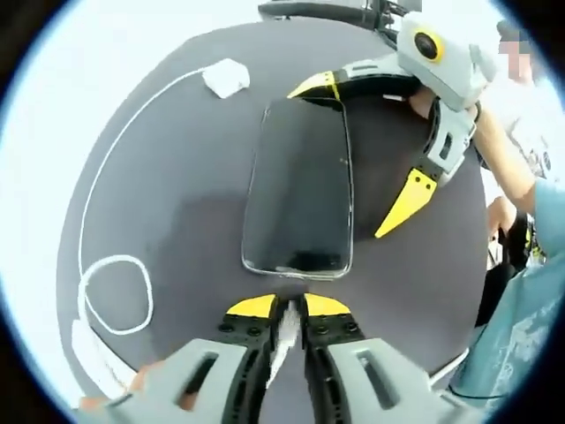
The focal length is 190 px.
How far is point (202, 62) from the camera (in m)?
0.24
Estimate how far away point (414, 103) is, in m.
0.14
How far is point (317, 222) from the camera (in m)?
0.12
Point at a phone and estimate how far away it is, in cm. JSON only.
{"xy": [298, 211], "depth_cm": 12.7}
